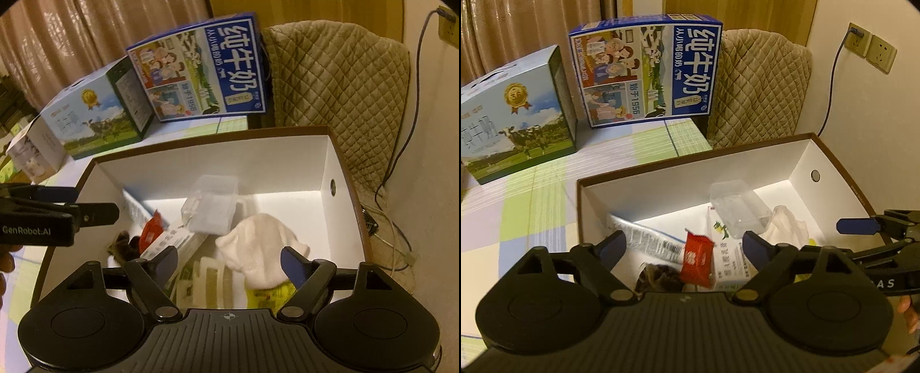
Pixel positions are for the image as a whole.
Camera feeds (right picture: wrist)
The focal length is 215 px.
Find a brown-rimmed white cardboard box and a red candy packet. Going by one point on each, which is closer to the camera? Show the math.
Brown-rimmed white cardboard box: pixel (802, 160), depth ≈ 32.6 cm
Red candy packet: pixel (696, 260), depth ≈ 22.6 cm
Depths: 22.6 < 32.6
Closer to the camera: red candy packet
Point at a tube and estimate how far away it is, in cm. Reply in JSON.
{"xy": [647, 241], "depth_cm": 26.8}
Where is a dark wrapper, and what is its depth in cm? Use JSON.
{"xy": [658, 277], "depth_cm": 22.1}
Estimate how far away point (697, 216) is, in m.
0.322
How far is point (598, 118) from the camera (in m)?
0.419
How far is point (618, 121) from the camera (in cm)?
43.9
